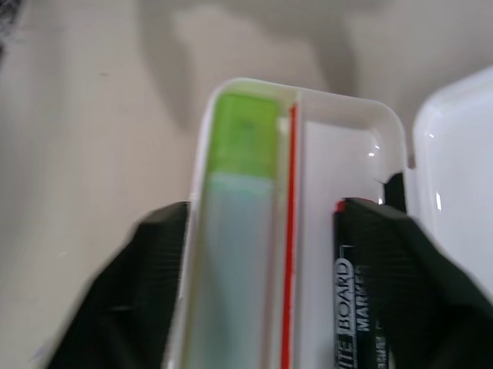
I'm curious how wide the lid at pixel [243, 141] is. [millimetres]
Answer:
29 millimeters
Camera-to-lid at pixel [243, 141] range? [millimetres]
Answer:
136 millimeters
